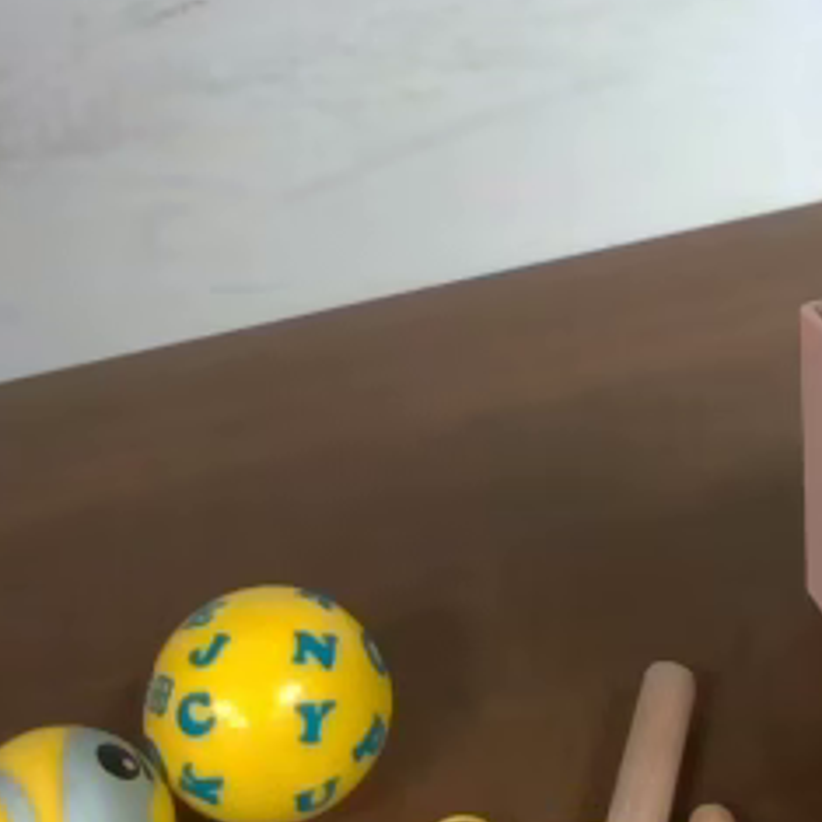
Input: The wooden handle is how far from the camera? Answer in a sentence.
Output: Relative to the camera, the wooden handle sits at a depth of 12.3 inches.
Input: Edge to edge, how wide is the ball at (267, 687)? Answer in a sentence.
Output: The ball at (267, 687) measures 2.4 inches across.
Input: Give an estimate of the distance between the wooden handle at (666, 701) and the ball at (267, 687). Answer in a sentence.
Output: Measured in 3D, the distance from the wooden handle at (666, 701) to the ball at (267, 687) is 4.3 inches.
